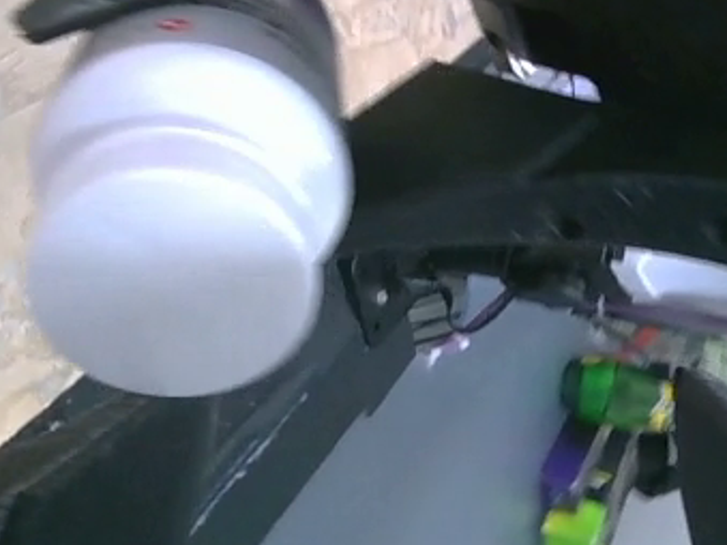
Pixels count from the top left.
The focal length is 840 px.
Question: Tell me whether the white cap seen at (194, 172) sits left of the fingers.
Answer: Yes.

